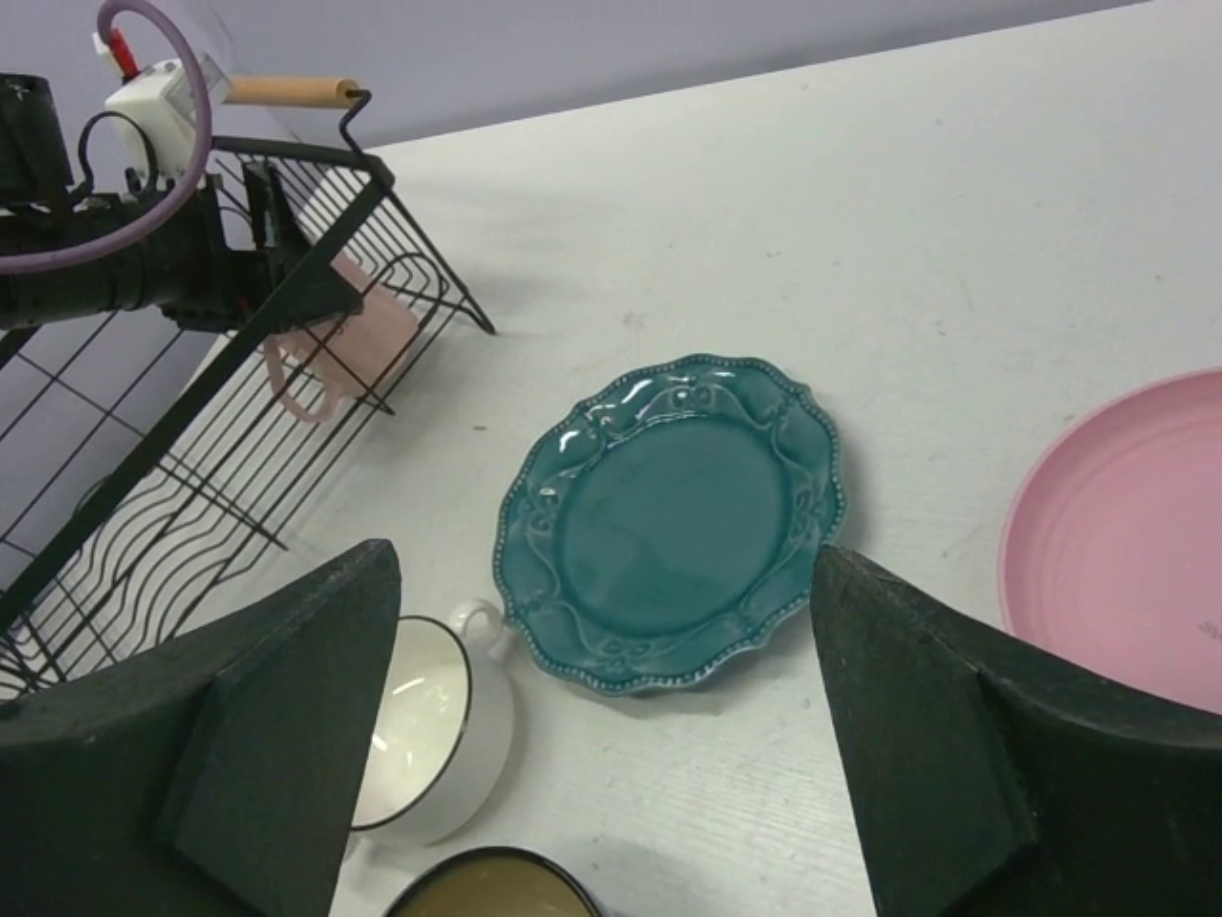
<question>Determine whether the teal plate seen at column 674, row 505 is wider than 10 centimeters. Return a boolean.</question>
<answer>True</answer>
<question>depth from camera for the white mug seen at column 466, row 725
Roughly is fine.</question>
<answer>About 39 centimeters.</answer>
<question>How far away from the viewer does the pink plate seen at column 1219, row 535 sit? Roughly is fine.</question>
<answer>About 34 centimeters.</answer>
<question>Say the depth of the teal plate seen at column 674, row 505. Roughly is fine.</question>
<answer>About 46 centimeters.</answer>
